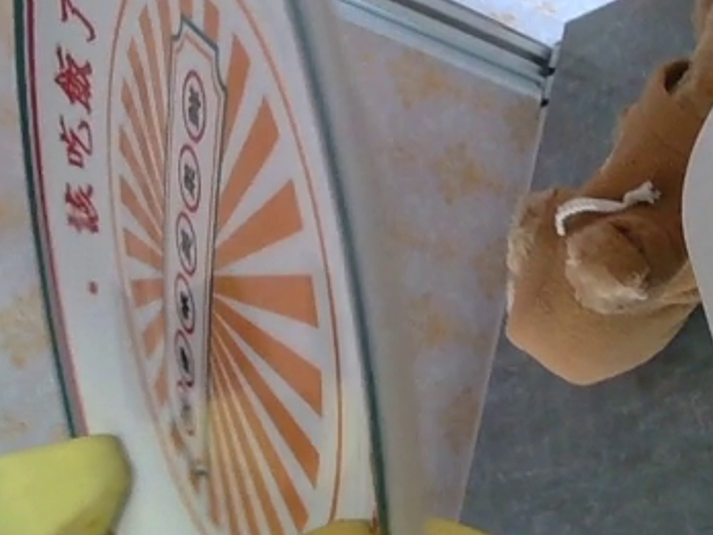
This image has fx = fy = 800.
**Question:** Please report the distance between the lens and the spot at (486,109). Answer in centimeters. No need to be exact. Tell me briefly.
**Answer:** The camera sees the spot at (486,109) at a depth of 73 cm.

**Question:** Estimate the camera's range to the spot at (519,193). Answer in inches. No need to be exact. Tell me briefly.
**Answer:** The spot at (519,193) has a depth from the camera of 29 in.

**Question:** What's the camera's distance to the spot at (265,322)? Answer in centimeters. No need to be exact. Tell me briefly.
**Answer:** Measured from the camera, the spot at (265,322) is 13 cm away.

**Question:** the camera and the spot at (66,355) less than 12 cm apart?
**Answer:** no

